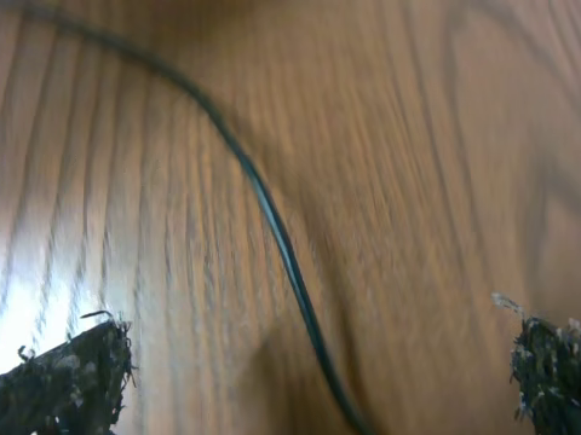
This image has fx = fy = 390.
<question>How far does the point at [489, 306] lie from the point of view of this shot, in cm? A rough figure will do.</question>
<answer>about 16 centimeters</answer>
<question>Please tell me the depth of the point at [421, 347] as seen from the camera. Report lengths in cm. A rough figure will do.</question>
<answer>about 15 centimeters</answer>
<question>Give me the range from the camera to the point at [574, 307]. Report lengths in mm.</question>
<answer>about 158 millimeters</answer>
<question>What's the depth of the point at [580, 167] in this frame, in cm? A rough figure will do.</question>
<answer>about 18 centimeters</answer>
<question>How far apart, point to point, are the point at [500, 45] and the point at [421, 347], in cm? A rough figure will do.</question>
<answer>about 16 centimeters</answer>
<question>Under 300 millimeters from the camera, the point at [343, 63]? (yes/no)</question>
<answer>yes</answer>
